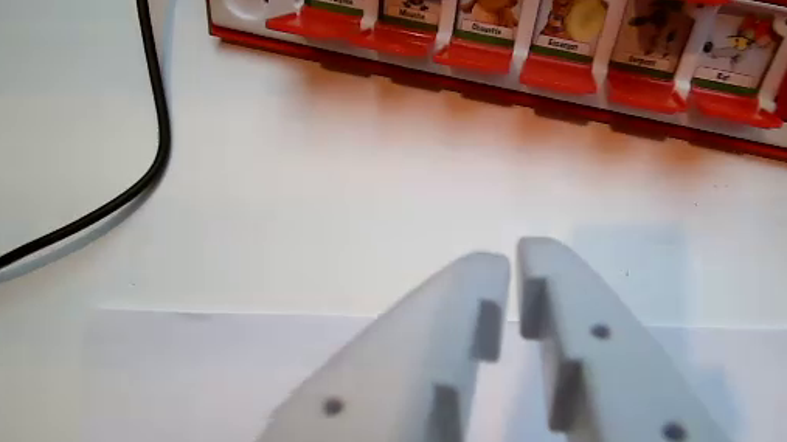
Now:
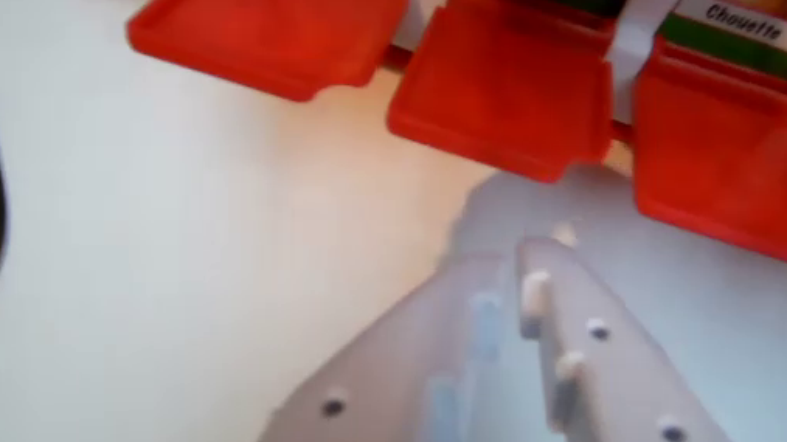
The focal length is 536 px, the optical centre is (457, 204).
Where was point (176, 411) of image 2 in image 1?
[244, 246]
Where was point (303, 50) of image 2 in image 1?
[320, 31]
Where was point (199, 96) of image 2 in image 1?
[269, 95]
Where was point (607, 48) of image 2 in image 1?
[435, 40]
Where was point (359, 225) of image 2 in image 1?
[342, 145]
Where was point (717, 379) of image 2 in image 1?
[525, 203]
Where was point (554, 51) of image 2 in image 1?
[413, 39]
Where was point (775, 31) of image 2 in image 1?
[498, 31]
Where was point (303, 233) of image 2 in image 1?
[315, 150]
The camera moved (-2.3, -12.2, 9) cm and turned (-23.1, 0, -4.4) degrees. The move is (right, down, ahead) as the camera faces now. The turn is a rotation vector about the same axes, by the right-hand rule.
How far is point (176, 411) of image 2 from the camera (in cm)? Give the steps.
Same point in image 1: (244, 246)
Lens distortion: small
Without the rotation = (244, 246) rotated by (23.1, 0, 4.4) degrees = (237, 6)
Shift in y = 6 − 411 = -405 px
Pixels from centre = 6 − 204 = -198 px
Depth = (focal length × move down − pixels from centre × move ahead) ÷ shift = (536 × (-12.2) − (-198) × 9) ÷ (-405) = (-6539.2 − (-1782)) ÷ (-405) = -4757.2 ÷ (-405) = 11.7 cm
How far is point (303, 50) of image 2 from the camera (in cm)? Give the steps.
Same point in image 1: (320, 31)
Lens distortion: small
Without the rotation = (320, 31) rotated by (23.1, 0, 4.4) degrees = (311, -276)
Shift in y = -276 − 50 = -326 px
Pixels from centre = -276 − 204 = -480 px
Depth = (focal length × move down − pixels from centre × move ahead) ÷ shift = (536 × (-12.2) − (-480) × 9) ÷ (-326) = (-6539.2 − (-4320)) ÷ (-326) = -2219.2 ÷ (-326) = 6.8 cm
